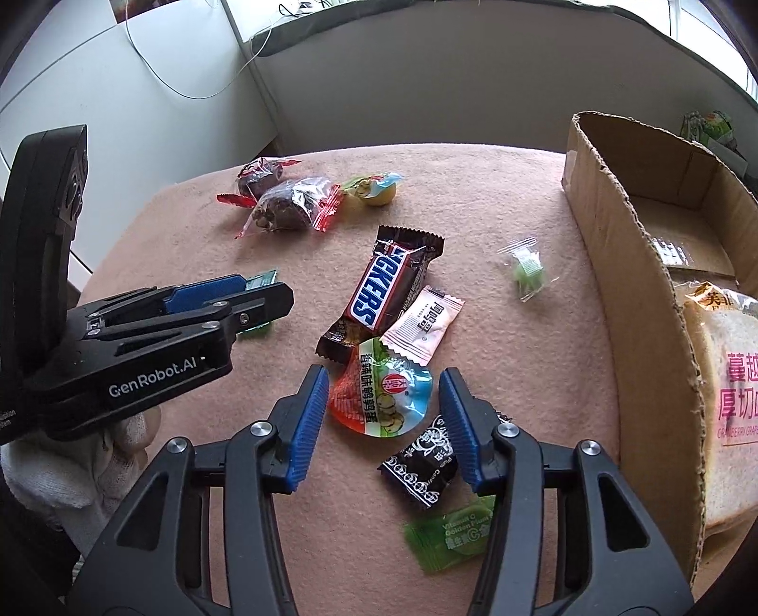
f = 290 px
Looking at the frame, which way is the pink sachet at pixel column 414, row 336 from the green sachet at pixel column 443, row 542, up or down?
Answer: up
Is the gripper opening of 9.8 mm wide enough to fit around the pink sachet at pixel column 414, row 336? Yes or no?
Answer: no
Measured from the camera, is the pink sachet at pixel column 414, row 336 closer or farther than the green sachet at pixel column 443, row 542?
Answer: farther
